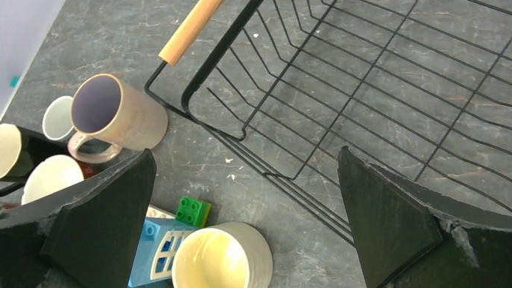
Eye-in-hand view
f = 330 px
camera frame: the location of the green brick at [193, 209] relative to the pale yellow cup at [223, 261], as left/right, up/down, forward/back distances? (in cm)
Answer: Left by 3.7 centimeters, up by 7.0 centimeters, back by 0.5 centimeters
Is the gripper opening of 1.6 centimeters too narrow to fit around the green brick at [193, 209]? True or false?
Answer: True
